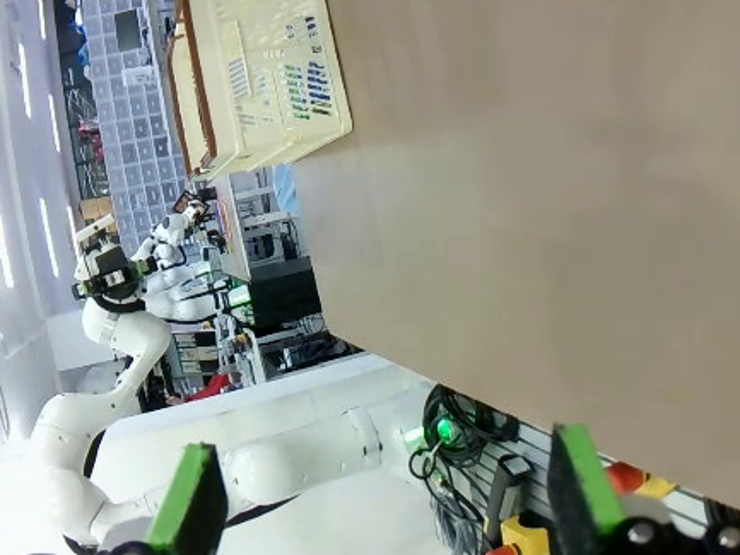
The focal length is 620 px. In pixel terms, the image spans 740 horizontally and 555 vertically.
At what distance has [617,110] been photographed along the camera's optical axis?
0.37 m

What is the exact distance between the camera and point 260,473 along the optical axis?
36.55 inches

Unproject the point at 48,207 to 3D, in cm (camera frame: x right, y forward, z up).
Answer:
(-315.1, 548.8, 67.0)

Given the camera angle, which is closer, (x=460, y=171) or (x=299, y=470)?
(x=460, y=171)

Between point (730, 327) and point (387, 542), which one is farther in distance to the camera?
point (387, 542)

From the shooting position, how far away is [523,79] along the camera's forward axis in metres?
0.45

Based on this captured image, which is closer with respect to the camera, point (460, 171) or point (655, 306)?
point (655, 306)

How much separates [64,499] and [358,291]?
60.6 cm

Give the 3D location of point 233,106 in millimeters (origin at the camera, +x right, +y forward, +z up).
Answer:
(-177, 768, 221)

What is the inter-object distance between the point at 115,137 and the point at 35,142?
843 millimetres

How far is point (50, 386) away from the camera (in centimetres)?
470.4

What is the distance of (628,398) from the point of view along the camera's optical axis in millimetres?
419

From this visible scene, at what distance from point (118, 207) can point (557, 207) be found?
5.87 metres

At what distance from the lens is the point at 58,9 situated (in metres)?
5.75

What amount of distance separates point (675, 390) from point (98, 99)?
623.0 cm

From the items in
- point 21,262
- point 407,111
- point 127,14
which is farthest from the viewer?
point 127,14

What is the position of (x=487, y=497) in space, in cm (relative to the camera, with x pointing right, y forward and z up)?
(17.7, 87.6, -33.0)

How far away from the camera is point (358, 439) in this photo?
39.44 inches

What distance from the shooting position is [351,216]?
0.93 m

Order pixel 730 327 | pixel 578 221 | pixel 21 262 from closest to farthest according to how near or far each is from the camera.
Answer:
1. pixel 730 327
2. pixel 578 221
3. pixel 21 262

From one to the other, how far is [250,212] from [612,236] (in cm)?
343.5

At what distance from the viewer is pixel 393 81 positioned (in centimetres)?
67.6

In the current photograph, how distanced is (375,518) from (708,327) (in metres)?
1.92
